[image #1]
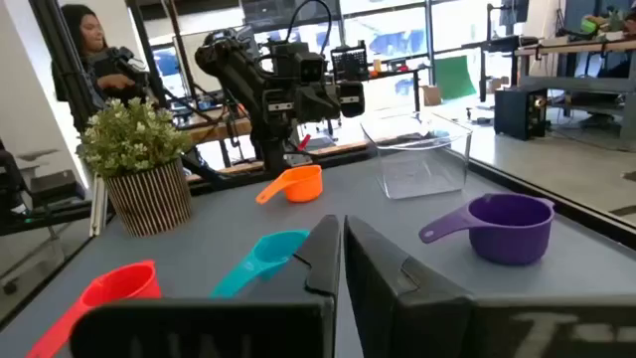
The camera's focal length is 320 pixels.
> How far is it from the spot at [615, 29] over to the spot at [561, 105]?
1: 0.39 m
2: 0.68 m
2
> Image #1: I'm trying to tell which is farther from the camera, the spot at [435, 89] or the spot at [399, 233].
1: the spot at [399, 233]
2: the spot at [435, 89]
2
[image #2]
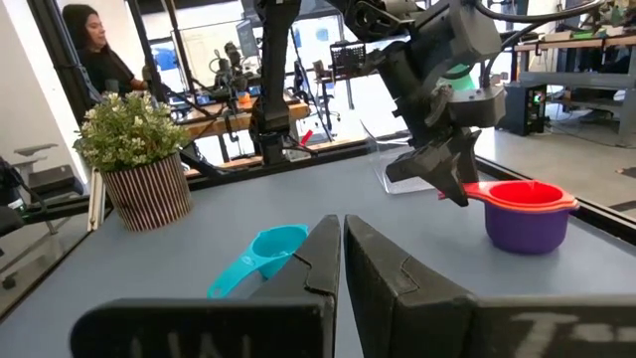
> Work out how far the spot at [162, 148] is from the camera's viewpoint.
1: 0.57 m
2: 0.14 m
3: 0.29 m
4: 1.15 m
1
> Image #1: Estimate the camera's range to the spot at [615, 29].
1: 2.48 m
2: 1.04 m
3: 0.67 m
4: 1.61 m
1
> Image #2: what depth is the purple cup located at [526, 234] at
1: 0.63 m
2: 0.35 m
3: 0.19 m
2
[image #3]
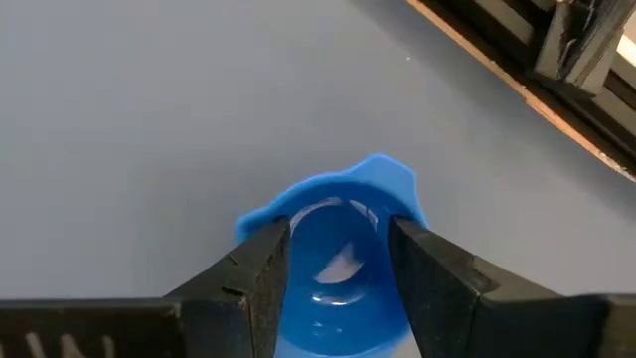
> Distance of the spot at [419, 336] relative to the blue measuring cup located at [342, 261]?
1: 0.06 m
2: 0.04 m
2
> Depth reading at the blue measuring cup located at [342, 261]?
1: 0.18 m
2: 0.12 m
2
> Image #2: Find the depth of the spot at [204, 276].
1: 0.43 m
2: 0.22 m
1
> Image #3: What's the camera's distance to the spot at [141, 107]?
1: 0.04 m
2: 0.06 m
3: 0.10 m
3
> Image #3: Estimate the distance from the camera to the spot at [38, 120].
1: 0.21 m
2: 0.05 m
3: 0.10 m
3
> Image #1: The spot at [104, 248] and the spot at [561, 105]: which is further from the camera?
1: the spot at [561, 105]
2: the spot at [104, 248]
1
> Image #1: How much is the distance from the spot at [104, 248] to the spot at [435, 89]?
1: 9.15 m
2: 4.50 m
2
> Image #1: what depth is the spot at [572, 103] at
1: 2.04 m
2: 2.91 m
2
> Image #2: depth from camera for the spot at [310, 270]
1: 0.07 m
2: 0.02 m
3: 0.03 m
1
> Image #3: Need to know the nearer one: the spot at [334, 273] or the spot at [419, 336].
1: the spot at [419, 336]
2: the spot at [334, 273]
1
